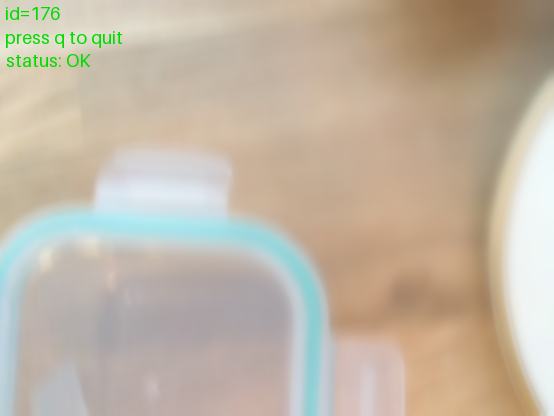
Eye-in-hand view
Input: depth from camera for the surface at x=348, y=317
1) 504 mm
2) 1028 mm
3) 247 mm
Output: 3
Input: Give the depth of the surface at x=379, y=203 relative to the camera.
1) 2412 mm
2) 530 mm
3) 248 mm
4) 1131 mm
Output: 3
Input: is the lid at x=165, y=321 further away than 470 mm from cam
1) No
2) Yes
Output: 1
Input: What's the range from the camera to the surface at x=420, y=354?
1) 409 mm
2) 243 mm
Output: 2
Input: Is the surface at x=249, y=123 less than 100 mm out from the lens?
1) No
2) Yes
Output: 1
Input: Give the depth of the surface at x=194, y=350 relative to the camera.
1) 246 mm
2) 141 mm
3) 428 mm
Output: 1
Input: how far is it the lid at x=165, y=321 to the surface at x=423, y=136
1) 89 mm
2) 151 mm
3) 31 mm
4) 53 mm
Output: 2
